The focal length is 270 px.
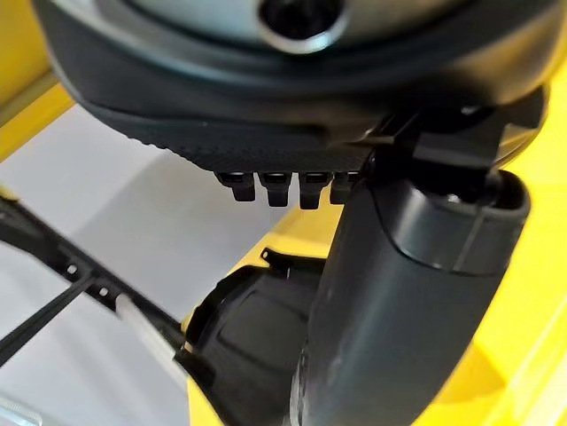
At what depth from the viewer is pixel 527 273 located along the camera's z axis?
119 mm

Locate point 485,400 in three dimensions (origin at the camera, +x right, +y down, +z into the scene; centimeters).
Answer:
(7.7, 7.2, 10.8)

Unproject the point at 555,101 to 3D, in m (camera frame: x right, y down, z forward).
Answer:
(0.165, -0.077, 0.169)

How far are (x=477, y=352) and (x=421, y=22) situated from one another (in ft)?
0.42

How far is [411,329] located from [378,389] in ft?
0.07

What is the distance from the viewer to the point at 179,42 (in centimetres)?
4.4

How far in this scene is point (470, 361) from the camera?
0.376ft

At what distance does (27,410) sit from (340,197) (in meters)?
0.97

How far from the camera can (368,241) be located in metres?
0.06

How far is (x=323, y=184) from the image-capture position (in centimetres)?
12.7

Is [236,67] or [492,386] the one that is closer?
[236,67]

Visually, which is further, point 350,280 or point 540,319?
point 540,319

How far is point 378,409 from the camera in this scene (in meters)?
0.07

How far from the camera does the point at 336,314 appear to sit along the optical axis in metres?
0.07

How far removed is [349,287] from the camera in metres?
0.07

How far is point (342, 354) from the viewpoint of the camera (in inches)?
2.77

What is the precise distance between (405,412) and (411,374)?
1.5 cm

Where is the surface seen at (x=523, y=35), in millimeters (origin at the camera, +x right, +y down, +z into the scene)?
(33, -28, 39)

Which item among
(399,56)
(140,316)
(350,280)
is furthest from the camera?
(140,316)

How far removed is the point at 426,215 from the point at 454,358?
3.8cm

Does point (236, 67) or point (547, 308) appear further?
point (547, 308)

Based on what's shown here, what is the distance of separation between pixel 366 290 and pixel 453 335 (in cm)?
2.2

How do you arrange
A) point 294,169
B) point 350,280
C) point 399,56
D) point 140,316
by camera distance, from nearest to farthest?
point 399,56, point 350,280, point 294,169, point 140,316
